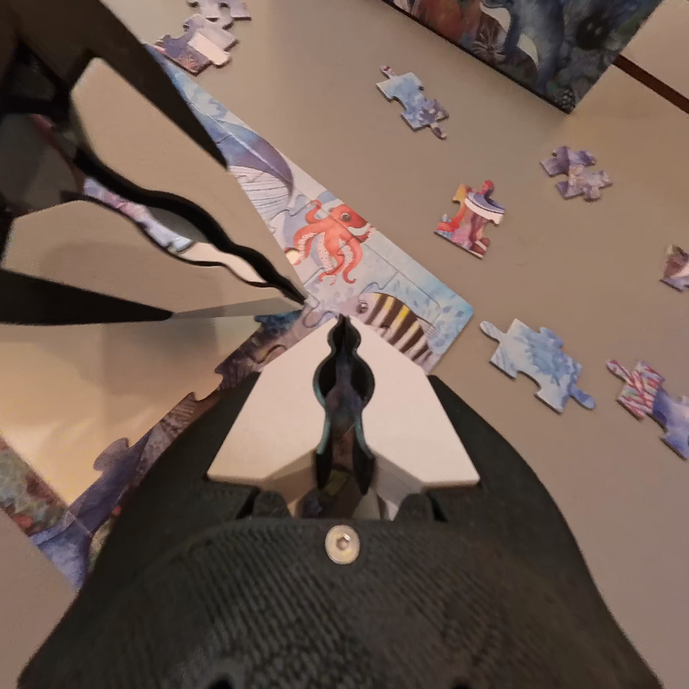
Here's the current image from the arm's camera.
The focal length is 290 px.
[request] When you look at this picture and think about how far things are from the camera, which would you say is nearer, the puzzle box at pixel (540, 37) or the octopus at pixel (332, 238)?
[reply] The octopus
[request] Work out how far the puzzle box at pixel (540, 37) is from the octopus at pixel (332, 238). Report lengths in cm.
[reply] About 23 cm
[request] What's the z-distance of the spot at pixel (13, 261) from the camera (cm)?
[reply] About 7 cm
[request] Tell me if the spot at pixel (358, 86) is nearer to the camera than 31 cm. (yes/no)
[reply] Yes
